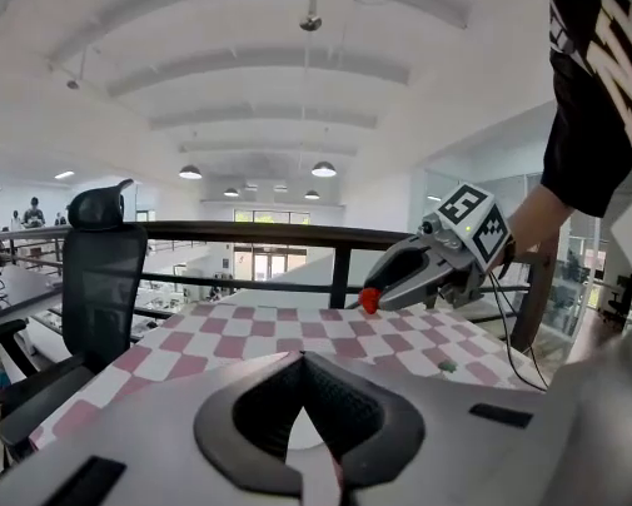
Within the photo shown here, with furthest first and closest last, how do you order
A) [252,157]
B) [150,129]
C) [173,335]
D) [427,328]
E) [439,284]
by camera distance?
[252,157]
[150,129]
[427,328]
[173,335]
[439,284]

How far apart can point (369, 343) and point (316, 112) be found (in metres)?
5.00

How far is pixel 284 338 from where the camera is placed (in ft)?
1.49

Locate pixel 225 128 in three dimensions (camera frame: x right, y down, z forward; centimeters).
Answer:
(-226.4, -325.7, 410.7)

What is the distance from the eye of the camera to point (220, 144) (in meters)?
4.74

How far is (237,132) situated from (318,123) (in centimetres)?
216.0

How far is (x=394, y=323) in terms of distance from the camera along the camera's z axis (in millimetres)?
576

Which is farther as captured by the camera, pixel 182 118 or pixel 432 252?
pixel 182 118

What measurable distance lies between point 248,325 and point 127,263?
0.39 metres

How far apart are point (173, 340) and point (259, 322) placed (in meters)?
0.24

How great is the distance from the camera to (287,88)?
3.13 meters

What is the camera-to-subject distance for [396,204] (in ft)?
13.42

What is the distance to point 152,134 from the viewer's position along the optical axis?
138.51 inches

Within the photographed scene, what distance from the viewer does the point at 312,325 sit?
54.3cm

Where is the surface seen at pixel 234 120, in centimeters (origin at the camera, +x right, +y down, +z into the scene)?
(-190.5, -322.9, 383.9)

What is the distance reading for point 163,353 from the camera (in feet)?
0.98

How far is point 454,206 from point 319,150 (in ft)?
19.91

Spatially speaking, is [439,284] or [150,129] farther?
[150,129]

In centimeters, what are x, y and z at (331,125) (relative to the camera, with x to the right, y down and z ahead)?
(40.8, -316.7, 426.0)

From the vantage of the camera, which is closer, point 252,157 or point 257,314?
point 257,314

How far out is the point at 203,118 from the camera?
11.818 feet

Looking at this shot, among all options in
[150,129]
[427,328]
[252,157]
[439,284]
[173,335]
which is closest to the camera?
[439,284]

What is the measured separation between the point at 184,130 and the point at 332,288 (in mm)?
5805
